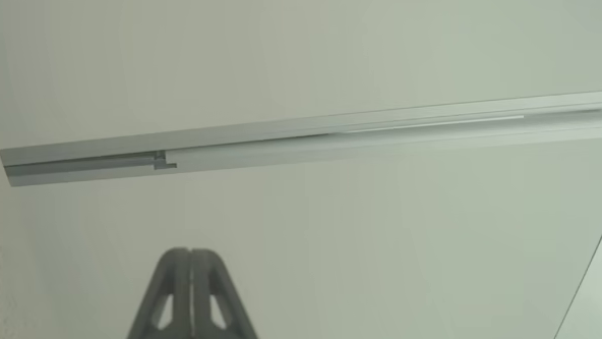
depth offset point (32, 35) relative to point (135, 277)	-22.0 centimetres
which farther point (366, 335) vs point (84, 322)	point (366, 335)
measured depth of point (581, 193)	95.6 centimetres
